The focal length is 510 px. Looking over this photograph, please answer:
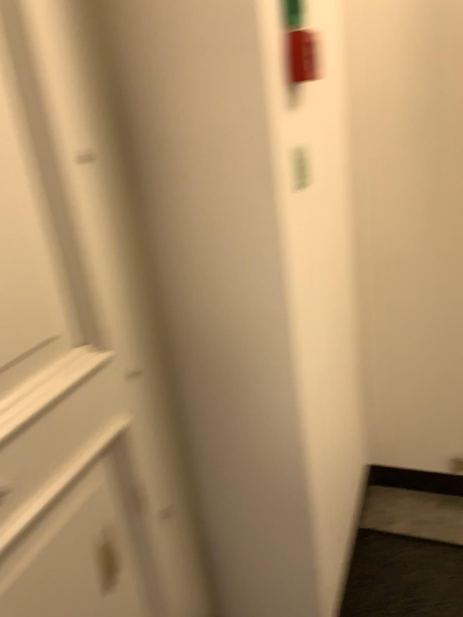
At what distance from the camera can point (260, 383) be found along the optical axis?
1117 mm

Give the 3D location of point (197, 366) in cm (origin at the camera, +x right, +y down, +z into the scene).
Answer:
(-7, 15, 114)

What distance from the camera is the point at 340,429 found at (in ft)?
4.63

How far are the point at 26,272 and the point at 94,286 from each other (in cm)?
12

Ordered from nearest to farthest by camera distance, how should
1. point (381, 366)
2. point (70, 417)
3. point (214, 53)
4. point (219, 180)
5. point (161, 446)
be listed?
point (70, 417) < point (214, 53) < point (219, 180) < point (161, 446) < point (381, 366)

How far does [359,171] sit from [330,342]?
629 mm

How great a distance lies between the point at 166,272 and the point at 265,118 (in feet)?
1.25

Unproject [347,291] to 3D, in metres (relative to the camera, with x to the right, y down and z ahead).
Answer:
(0.35, -0.03, 1.53)

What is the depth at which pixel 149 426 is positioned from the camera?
1038 mm

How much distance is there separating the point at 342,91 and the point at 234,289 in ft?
2.49

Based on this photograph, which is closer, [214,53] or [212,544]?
[214,53]

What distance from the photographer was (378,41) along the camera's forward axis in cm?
146

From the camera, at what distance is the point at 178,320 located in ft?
3.66

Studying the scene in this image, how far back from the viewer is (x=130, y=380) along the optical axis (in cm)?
98

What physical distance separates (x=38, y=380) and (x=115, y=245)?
0.27 meters

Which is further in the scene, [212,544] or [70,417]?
[212,544]

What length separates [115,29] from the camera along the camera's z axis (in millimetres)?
926

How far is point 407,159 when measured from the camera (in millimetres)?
1543

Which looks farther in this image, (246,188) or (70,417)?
(246,188)

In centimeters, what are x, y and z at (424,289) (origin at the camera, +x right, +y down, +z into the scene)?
(63, -4, 166)

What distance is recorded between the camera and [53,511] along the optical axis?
2.62 ft

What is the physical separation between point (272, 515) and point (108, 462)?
51 cm

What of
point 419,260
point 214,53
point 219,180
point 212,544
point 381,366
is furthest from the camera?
point 381,366
